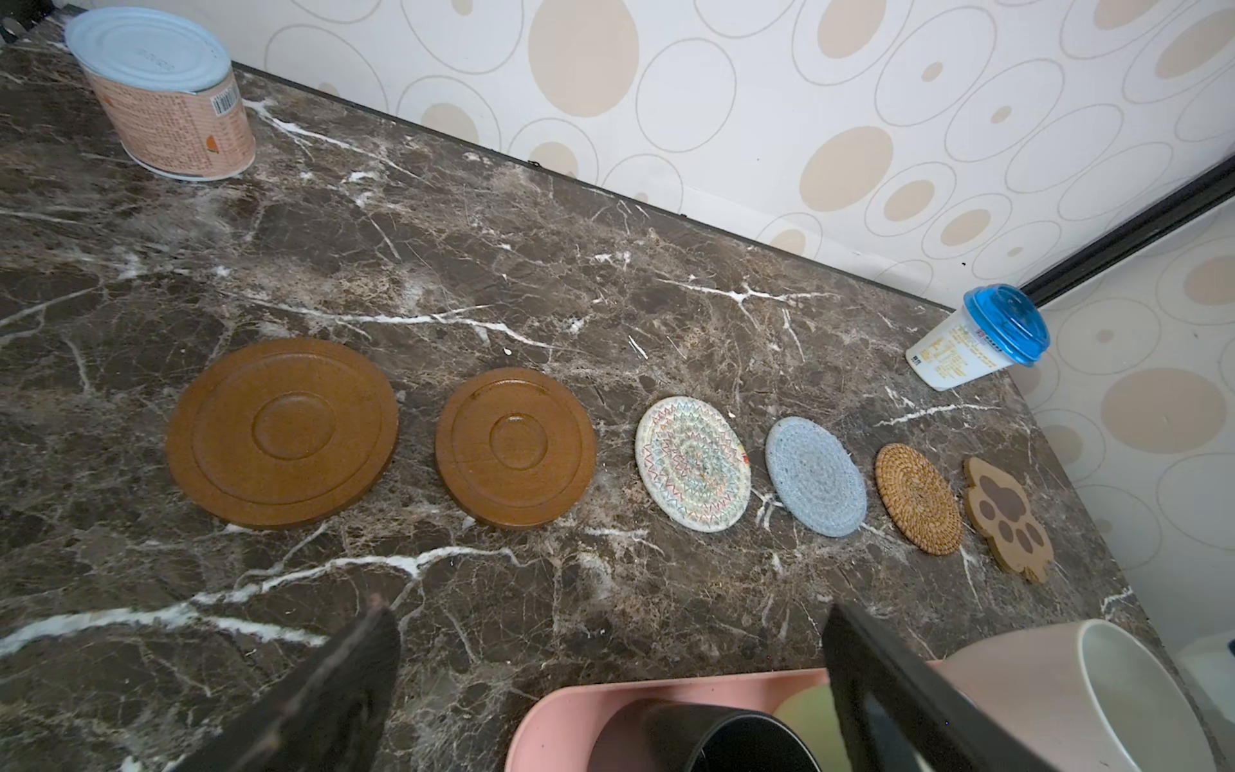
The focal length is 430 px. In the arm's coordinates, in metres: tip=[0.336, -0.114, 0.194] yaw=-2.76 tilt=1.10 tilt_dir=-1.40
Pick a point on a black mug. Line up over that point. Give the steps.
Black mug: pixel (658, 735)
Where the gripper would land: (484, 669)
Error right in the image ≈ 0.071 m
Error up in the image ≈ -0.024 m
Image right, in the arm's axes = (cos(yaw), sin(yaw)) = (cos(-2.76), sin(-2.76)) = (-0.928, -0.372)
Image up, in the arm's axes = (-sin(yaw), cos(yaw)) = (0.372, -0.928)
Move = error right × image right + error up × image up = 0.071 × (-0.928, -0.372) + (-0.024) × (0.372, -0.928) = (-0.075, -0.004) m
Target = tip + move = (0.336, -0.114) + (-0.075, -0.004) = (0.261, -0.118) m
Distance to move = √((-0.075)² + (-0.004)²) = 0.075 m
Lined up before the move (within 0.02 m)? 0.075 ≥ 0.02, so no
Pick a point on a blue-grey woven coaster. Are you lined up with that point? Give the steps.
Blue-grey woven coaster: pixel (817, 478)
Where the gripper would land: (484, 669)
Error right in the image ≈ 0.270 m
Error up in the image ≈ 0.142 m
Image right, in the arm's axes = (cos(yaw), sin(yaw)) = (cos(-2.76), sin(-2.76)) = (-0.928, -0.372)
Image up, in the arm's axes = (-sin(yaw), cos(yaw)) = (0.372, -0.928)
Move = error right × image right + error up × image up = 0.270 × (-0.928, -0.372) + 0.142 × (0.372, -0.928) = (-0.198, -0.232) m
Target = tip + move = (0.336, -0.114) + (-0.198, -0.232) = (0.138, -0.346) m
Distance to move = √((-0.198)² + (-0.232)²) = 0.305 m
Lined up (within 0.02 m)? 0.305 ≥ 0.02, so no
